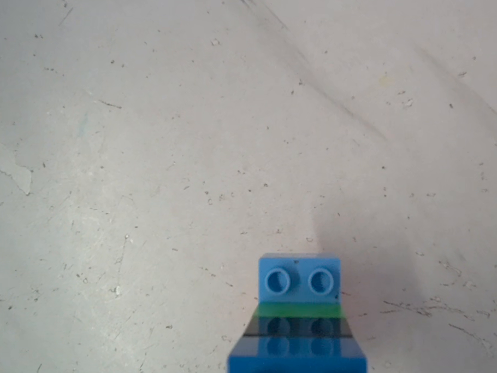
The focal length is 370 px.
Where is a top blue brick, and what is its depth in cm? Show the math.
Pixel: (296, 278)
Opposite edges: (258, 278), (340, 279)
Apparent span = √((340 − 258)² + (279 − 278)²) = 82 px
Real span ≈ 2.9 cm
Distance from the camera = focal length × real span ÷ apparent span = 370 × 2.9 ÷ 82 = 13.1 cm
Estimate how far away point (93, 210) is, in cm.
20.3
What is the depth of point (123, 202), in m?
0.203
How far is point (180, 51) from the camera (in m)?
0.206
